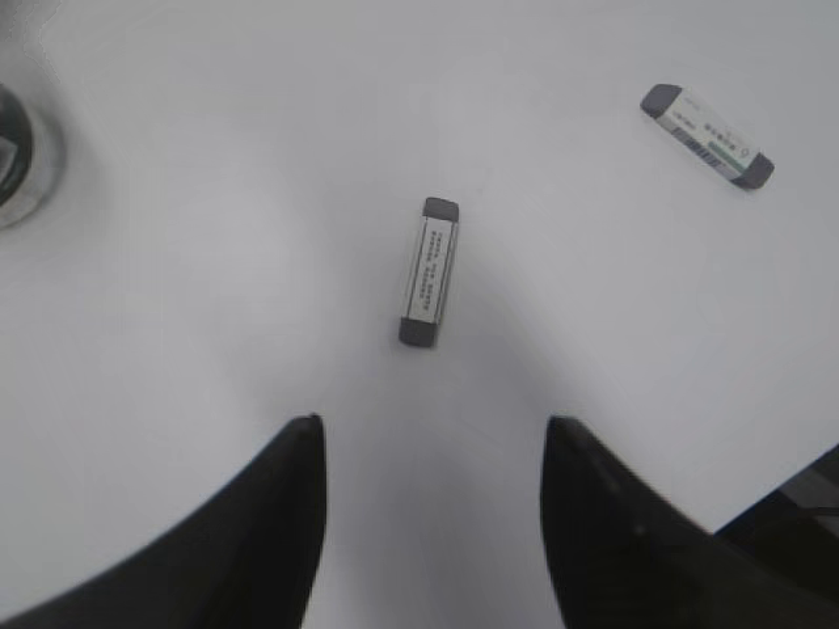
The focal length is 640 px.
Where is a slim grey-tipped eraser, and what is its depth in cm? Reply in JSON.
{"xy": [441, 215], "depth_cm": 27.8}
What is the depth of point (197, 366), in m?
0.270
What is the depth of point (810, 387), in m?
0.296
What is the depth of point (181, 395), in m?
0.269
